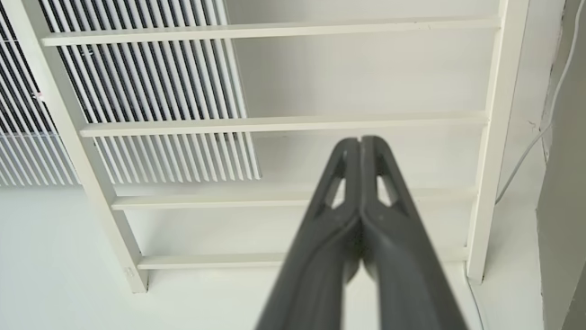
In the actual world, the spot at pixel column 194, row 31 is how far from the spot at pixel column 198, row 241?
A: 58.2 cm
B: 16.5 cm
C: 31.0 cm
A: 58.2 cm

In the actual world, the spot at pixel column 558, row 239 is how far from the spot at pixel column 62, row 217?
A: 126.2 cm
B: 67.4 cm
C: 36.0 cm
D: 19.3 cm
A: 126.2 cm

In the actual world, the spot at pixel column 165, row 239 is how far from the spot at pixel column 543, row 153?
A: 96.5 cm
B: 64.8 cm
A: 96.5 cm

